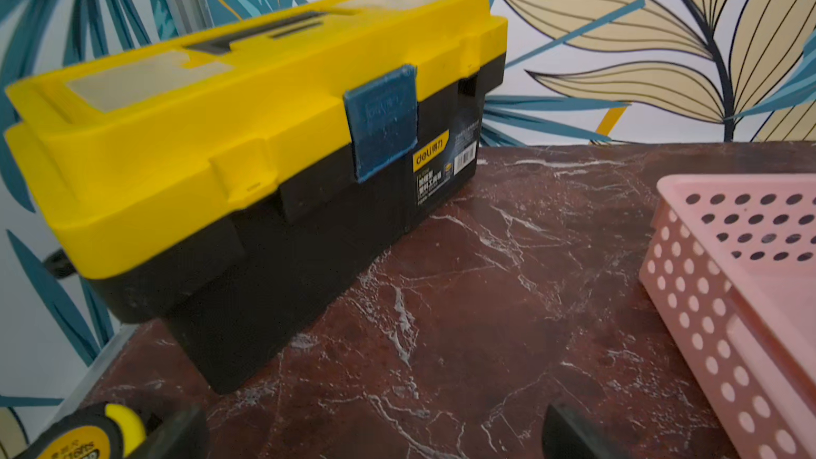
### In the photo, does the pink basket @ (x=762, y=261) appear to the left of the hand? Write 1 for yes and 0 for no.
0

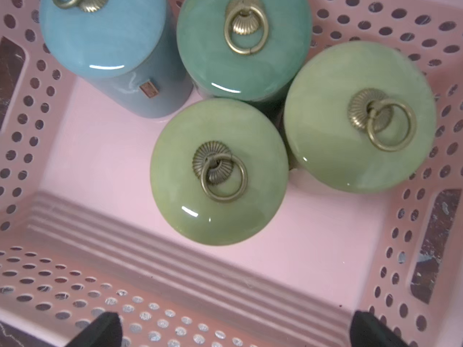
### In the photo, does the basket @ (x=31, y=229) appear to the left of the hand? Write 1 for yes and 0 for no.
1

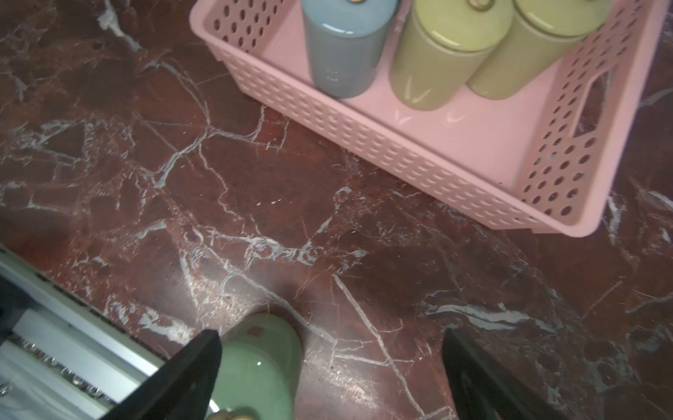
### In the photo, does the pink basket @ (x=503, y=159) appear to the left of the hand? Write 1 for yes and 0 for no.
0

